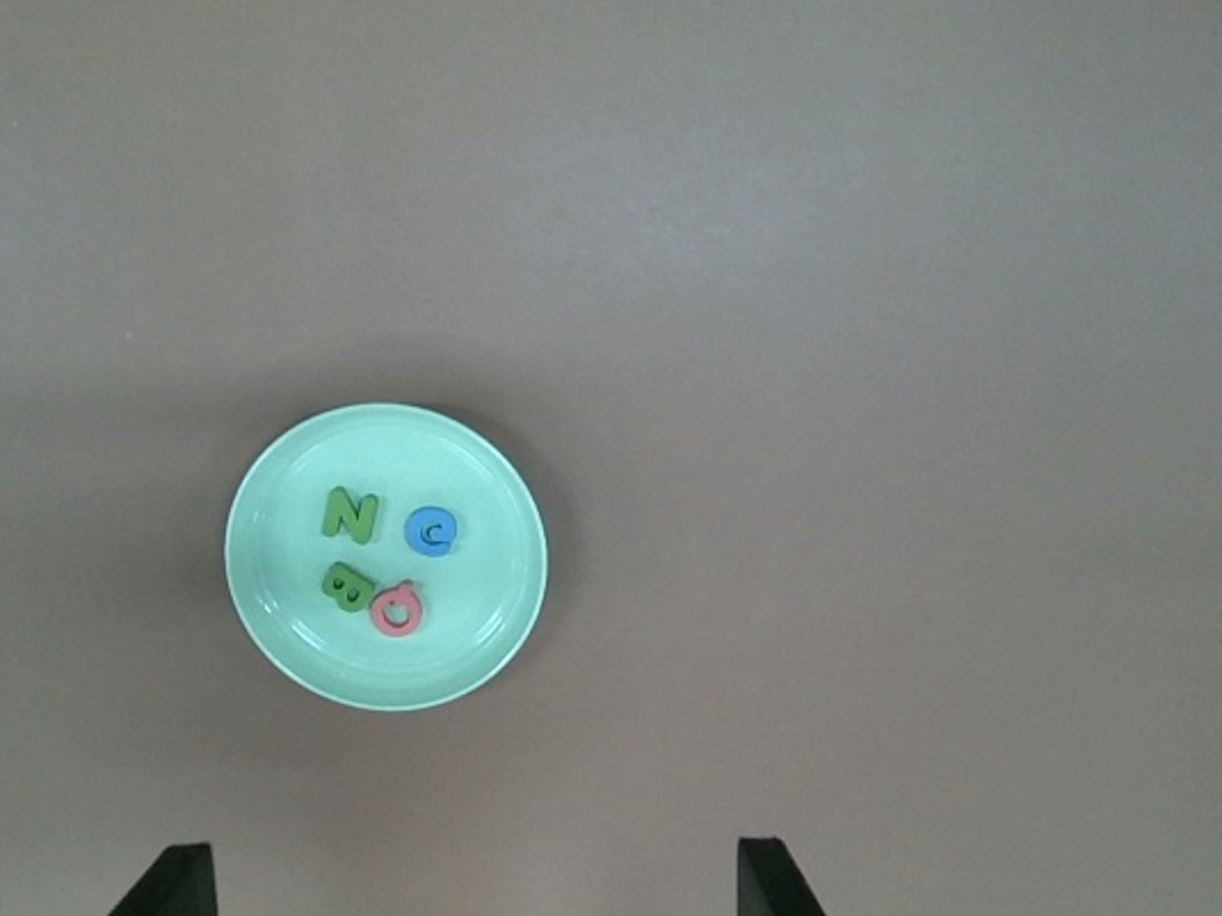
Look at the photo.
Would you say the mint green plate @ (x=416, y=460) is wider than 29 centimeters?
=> Nope.
